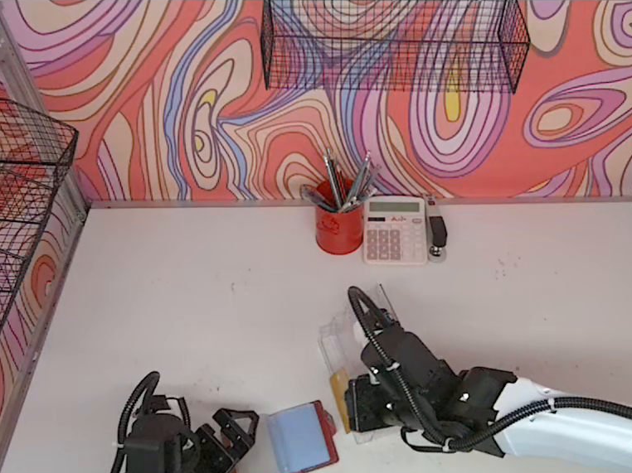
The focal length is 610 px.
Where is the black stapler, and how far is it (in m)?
(438, 233), 1.132 m
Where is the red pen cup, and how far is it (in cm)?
(337, 233), 111.0 cm
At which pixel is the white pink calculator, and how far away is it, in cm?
(395, 229), 117.6 cm
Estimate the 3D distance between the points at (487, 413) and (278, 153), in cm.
75.9
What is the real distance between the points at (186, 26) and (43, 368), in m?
0.612
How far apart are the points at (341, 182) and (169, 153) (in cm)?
35.0
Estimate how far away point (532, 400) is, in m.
0.578
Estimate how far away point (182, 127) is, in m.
1.148
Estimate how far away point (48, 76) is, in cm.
104.2
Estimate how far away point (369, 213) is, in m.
1.181
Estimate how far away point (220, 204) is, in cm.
127.5
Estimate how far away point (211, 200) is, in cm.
127.7
